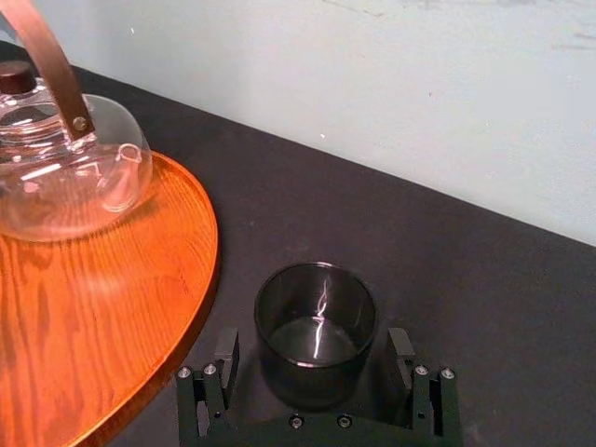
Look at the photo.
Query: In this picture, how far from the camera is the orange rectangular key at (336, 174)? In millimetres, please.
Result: I can't answer that: there isn't an orange rectangular key in the photo.
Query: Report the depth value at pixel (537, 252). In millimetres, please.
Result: The z-distance from the camera to pixel (537, 252) is 299 millimetres.
